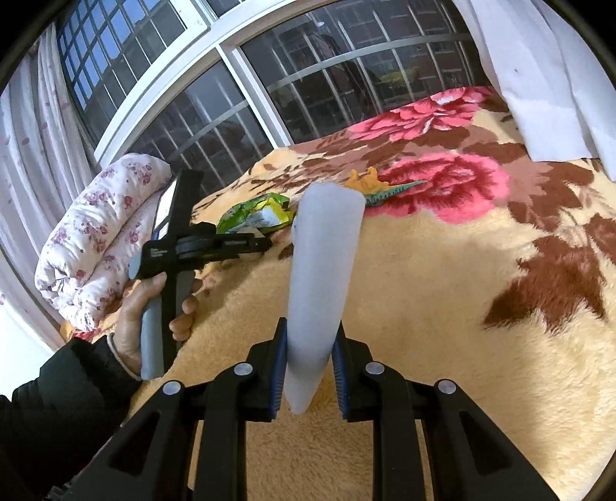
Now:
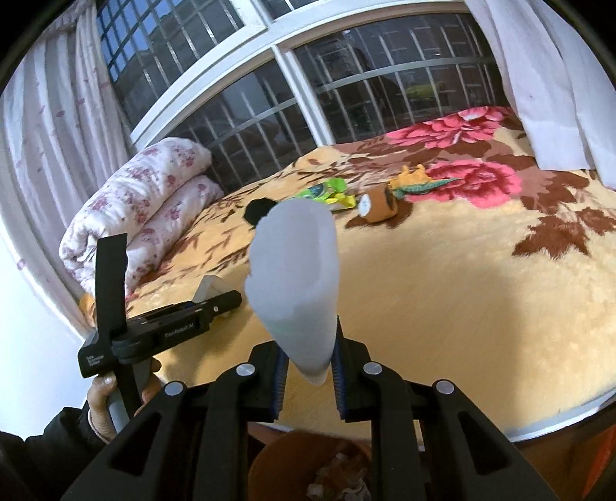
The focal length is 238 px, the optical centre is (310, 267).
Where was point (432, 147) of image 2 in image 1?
[398, 140]
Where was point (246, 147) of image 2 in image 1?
[207, 154]
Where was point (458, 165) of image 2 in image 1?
[426, 161]
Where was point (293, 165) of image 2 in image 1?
[249, 172]
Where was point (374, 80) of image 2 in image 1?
[335, 69]
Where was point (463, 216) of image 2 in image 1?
[426, 239]
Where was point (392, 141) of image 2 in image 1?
[353, 135]
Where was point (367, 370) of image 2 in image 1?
on the gripper
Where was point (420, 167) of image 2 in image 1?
[372, 170]
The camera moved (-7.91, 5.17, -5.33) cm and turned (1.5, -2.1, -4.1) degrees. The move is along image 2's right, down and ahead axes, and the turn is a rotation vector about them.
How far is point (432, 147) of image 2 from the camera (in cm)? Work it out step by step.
Same point in image 1: (398, 140)
Lens distortion: too large to triangulate
Depth by eye ≈ 43.7 cm
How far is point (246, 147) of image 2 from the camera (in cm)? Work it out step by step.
Same point in image 1: (207, 154)
Lens distortion: too large to triangulate
Depth by eye ≈ 87.5 cm
